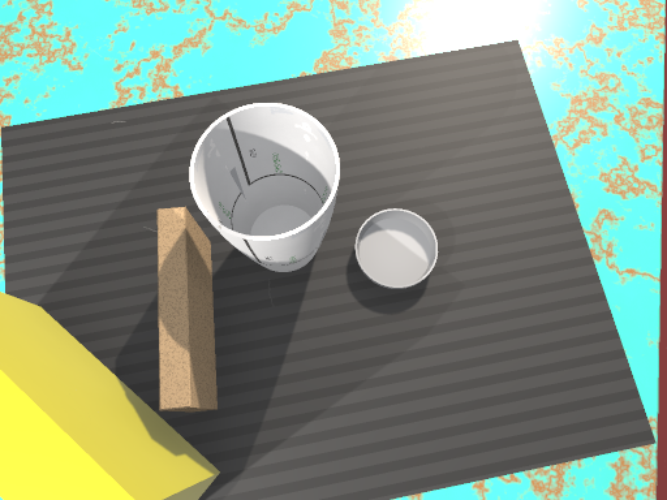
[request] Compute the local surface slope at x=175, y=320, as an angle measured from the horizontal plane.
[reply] 0°
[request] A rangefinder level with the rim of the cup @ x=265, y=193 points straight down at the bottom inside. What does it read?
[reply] 117 millimeters
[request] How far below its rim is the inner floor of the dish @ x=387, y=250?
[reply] 11 millimeters
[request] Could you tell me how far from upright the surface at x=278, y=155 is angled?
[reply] 7°
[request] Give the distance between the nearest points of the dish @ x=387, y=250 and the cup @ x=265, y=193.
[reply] 24 millimeters
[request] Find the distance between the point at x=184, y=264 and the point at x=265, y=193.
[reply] 92 millimeters
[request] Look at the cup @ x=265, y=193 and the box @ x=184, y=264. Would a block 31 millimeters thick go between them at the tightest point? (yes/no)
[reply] no
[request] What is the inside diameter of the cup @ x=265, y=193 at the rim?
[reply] 77 millimeters
